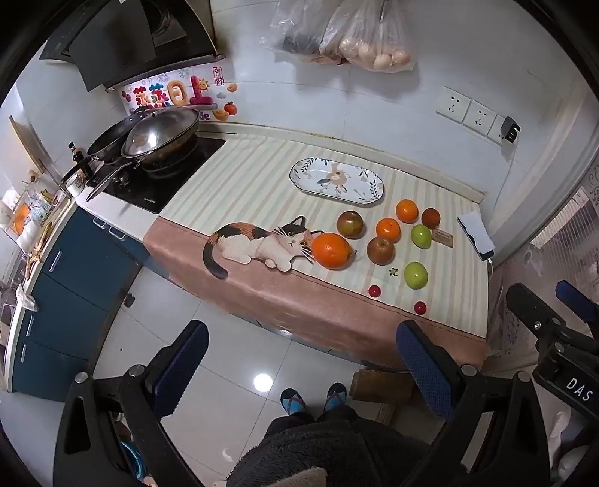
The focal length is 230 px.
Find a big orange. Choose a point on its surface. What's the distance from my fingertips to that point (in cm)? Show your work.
Where the fingertips would meet: at (300, 313), depth ≈ 13.1 cm
Big orange: at (331, 251), depth ≈ 45.5 cm
Forward = object depth - fingertip depth = 45.5 - 13.1 = 32.4 cm
Right of the fingertips ≈ 6.3 cm
Down from the fingertips ≈ -4.1 cm
Total distance = √(forward² + right² + down²) = √(32.4² + 6.3² + (-4.1)²) = 33.3 cm
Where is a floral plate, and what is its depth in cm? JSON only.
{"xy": [341, 181], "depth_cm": 63.0}
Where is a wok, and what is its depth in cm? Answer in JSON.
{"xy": [159, 136], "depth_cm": 54.4}
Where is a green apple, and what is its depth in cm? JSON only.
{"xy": [414, 274], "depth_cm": 45.1}
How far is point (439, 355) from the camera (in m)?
0.076
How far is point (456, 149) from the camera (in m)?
0.521
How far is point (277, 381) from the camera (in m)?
1.019
